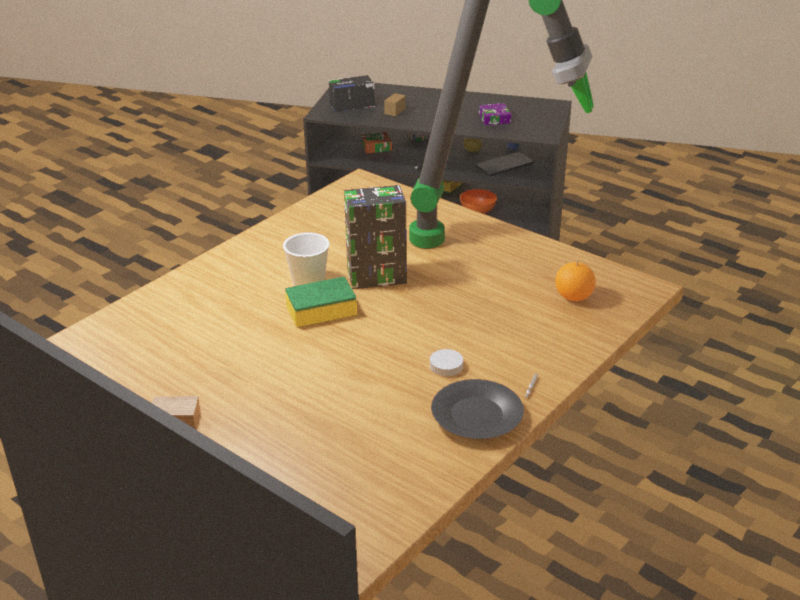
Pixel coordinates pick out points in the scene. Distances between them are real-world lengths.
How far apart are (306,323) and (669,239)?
2312mm

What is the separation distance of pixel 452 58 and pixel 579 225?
85.02 inches

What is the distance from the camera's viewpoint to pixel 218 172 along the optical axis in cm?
425.0

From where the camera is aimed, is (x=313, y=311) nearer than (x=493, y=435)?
No

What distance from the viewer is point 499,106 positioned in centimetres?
296.4

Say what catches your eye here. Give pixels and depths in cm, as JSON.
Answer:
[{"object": "plate", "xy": [477, 408], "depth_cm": 158.8}, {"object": "box", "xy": [376, 236], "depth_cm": 182.3}]

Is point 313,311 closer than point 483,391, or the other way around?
point 483,391

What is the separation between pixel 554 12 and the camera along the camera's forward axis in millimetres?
1696

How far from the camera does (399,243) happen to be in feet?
6.04

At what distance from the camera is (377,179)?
223.5cm

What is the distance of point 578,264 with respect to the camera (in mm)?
1817

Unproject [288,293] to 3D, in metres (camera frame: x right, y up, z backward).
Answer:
(-0.193, 0.011, -1.795)

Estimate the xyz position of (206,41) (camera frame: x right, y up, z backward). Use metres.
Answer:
(-0.888, 1.187, -4.754)

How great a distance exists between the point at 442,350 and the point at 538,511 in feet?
3.58

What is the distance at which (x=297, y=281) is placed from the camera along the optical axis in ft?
6.10

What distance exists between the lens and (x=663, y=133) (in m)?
4.44

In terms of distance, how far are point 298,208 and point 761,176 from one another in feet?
8.73

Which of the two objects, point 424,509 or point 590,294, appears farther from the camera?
point 590,294
